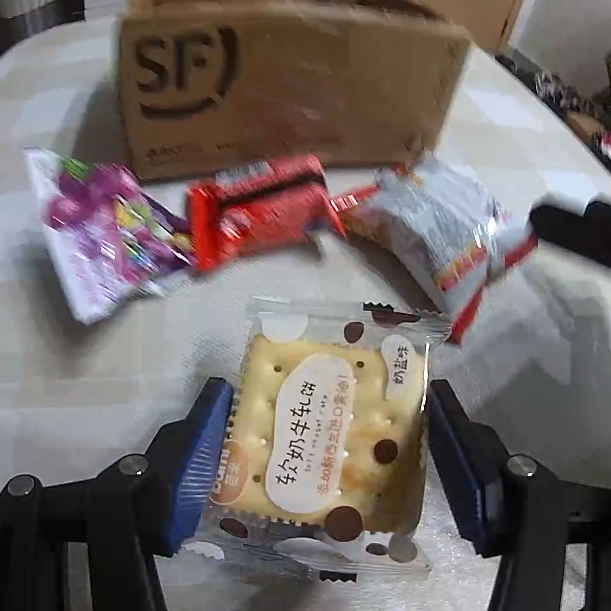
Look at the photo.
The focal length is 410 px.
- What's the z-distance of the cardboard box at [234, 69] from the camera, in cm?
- The cardboard box at [234, 69] sits about 19.1 cm away.
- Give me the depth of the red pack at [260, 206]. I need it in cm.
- Somewhere near 20.3 cm.
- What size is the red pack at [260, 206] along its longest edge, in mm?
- Best guess, 74 mm.
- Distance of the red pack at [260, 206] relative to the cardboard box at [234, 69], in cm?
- About 7.7 cm apart.
